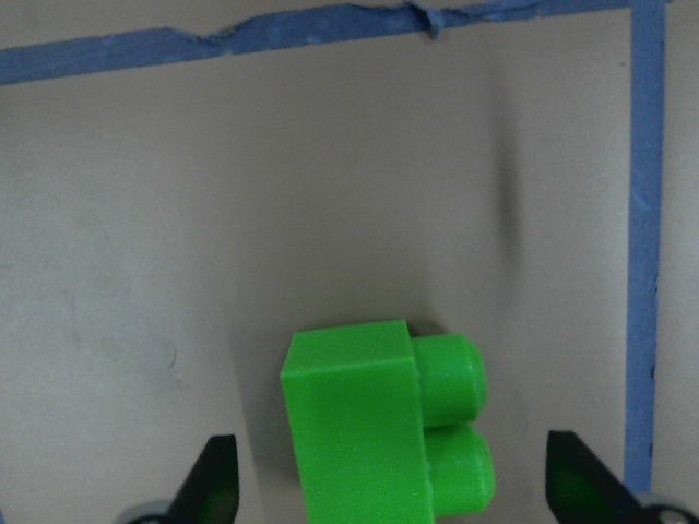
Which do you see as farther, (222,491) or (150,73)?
(150,73)

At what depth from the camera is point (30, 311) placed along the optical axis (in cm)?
17.2

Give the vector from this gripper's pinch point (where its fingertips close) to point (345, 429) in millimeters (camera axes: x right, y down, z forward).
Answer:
(-13, -10, -17)

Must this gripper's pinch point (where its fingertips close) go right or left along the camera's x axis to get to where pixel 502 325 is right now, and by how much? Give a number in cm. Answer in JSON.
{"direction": "right", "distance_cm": 3.9}

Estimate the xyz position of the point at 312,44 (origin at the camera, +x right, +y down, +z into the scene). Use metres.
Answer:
(-0.011, -0.064, 0.150)

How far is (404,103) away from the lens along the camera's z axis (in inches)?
6.04

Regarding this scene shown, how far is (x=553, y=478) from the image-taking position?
5.54 inches

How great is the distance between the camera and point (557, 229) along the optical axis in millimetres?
161

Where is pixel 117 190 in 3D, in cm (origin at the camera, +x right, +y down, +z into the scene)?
(-7.4, -2.3, 16.1)

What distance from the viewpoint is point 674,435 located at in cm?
17.8

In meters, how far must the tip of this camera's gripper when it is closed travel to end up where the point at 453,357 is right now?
0.04

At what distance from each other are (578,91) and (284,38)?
0.09 meters

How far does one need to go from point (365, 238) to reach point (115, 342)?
9.3cm

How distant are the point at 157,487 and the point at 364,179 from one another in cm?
13.5

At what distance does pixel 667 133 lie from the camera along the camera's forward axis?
0.15 meters

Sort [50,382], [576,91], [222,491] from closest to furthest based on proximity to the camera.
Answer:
[222,491], [576,91], [50,382]

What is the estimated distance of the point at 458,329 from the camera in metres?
0.17

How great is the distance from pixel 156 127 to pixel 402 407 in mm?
112

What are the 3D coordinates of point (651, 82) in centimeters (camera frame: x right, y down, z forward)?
(8.9, -5.4, 15.1)

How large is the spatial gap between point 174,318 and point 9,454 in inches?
3.35

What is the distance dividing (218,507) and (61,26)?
144 millimetres

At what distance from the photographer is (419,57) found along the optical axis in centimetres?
15.0

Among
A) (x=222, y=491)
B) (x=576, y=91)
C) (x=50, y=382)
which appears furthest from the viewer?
(x=50, y=382)

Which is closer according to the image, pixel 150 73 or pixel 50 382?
pixel 150 73

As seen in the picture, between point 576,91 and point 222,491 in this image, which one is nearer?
point 222,491

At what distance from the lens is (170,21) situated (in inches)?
5.88

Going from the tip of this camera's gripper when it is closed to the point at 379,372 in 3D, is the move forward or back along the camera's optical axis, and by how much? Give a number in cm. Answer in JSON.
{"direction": "back", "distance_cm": 2.0}
